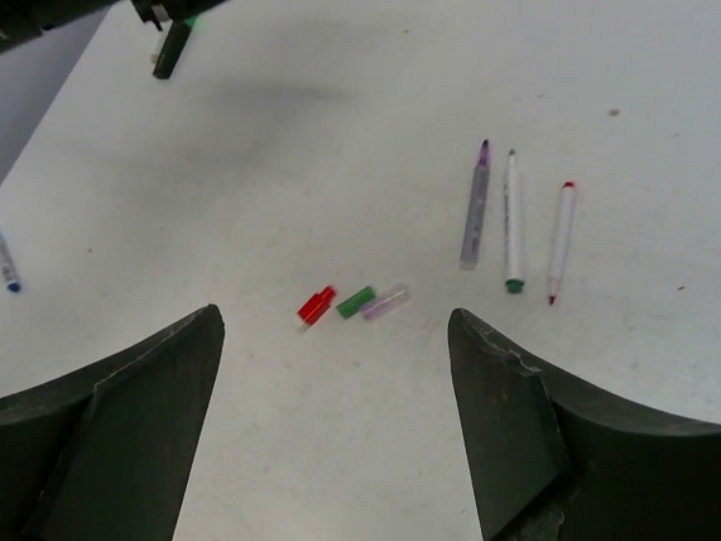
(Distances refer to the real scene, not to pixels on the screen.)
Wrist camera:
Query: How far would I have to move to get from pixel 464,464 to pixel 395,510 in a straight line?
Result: 55 millimeters
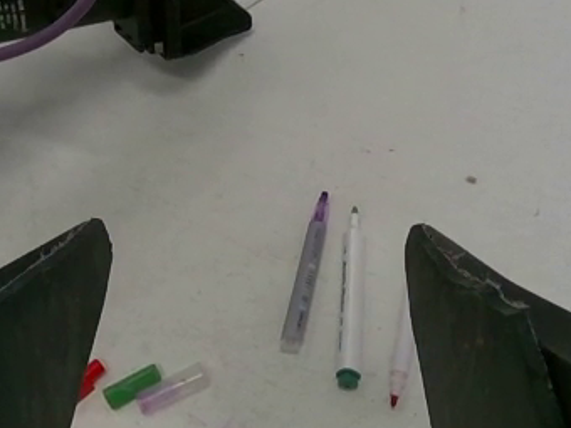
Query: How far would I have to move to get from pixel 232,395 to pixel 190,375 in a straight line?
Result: 26 millimeters
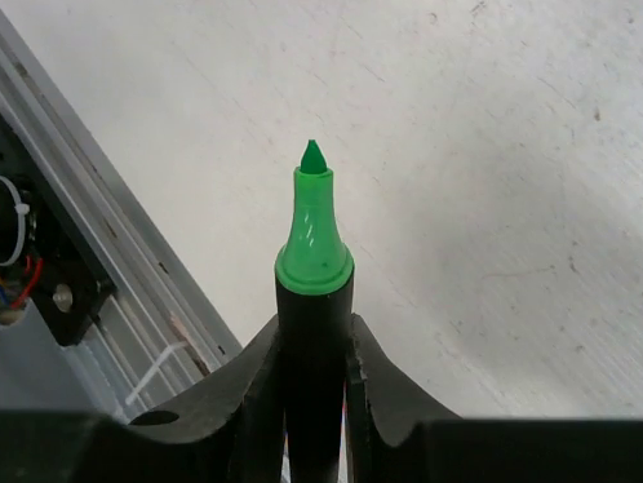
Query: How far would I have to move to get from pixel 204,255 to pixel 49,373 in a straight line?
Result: 194 millimeters
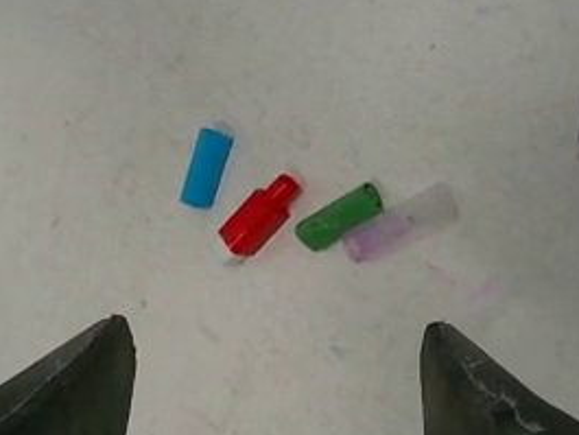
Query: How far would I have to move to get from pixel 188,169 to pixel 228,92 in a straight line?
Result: 34 millimeters
